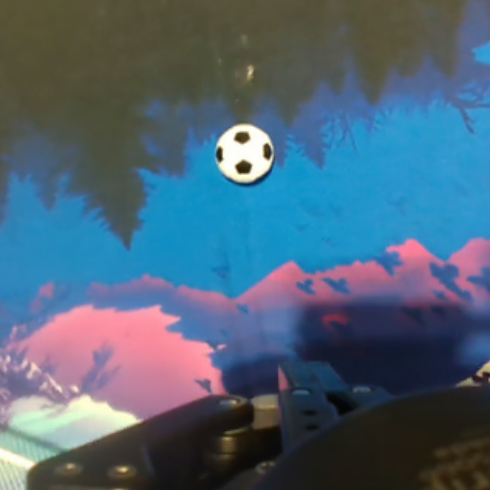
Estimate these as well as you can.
What gripper opening do I need for the ball? approximately 3.5 cm
What distance is the ball from the camera at? approximately 41.7 cm
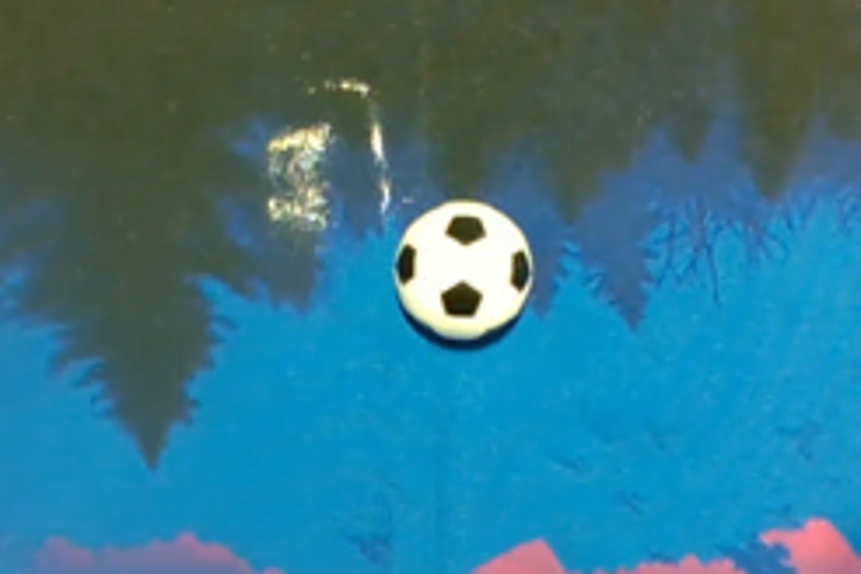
What distance is the ball from the camera at? approximately 39.5 cm
